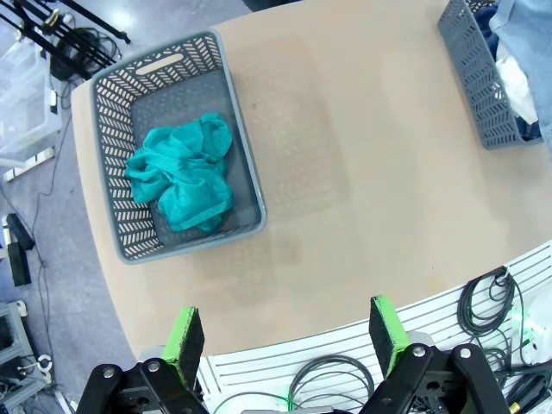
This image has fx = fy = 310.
point (58, 180) depth value:
144.8 cm
farther object (point (476, 285) | point (221, 100)):
point (476, 285)
more remote of point (241, 156) and point (78, 248):
point (78, 248)
depth at point (498, 36):
39.7 cm
